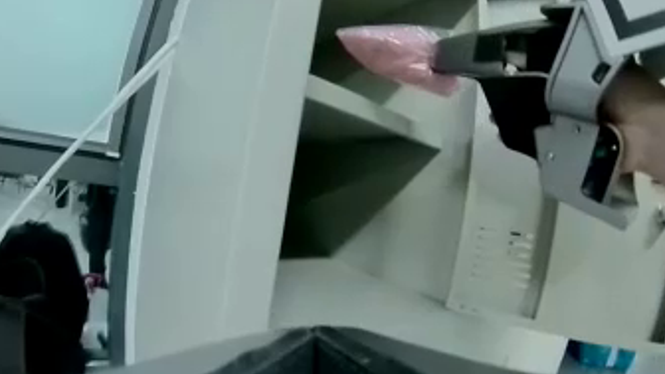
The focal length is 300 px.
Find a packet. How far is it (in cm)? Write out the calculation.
Position in the image: (390, 48)
Endpoints: (391, 80), (406, 26)
Size in the image = √((406 - 391)² + (80 - 26)²) = 56 px
True size ≈ 4.8 cm
Distance = focal length · true size / size in the image = 300 · 4.8 / 56 = 25.7 cm
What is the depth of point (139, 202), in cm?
64.0
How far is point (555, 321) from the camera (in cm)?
24.4
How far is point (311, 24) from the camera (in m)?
0.17
